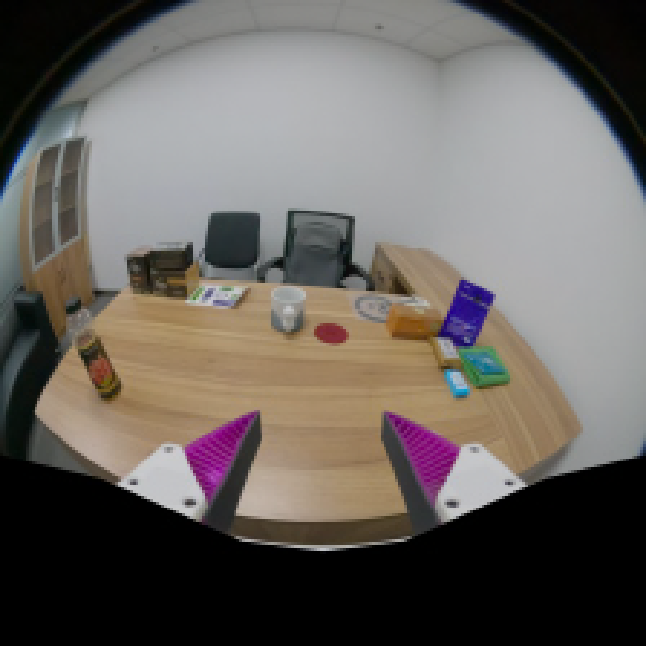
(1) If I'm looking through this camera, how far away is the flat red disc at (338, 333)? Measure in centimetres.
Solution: 68.5 cm
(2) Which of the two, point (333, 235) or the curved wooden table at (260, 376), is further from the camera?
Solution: point (333, 235)
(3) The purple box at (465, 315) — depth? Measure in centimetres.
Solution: 66.8 cm
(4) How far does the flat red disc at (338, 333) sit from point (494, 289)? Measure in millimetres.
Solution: 923 mm
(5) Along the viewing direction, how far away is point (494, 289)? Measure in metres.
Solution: 1.057 m
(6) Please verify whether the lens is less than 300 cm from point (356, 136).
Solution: yep
